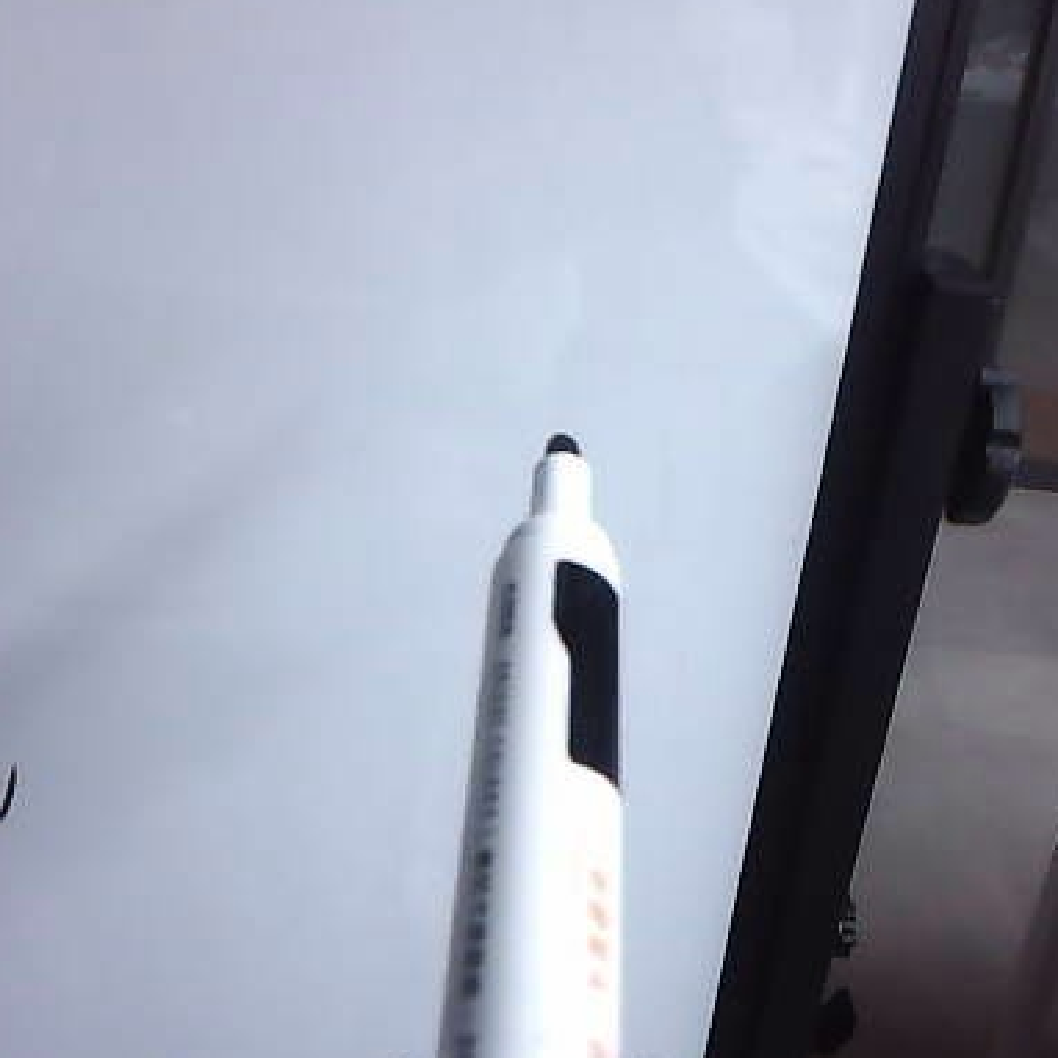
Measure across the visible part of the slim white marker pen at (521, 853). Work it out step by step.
Physical span: about 1.4 cm
Opposite edges: (464, 847), (618, 865)
Span in the image = sqrt((618 - 464)^2 + (865 - 847)^2) = 155 px
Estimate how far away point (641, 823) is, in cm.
46.1
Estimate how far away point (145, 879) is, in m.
0.461
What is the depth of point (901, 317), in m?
0.372
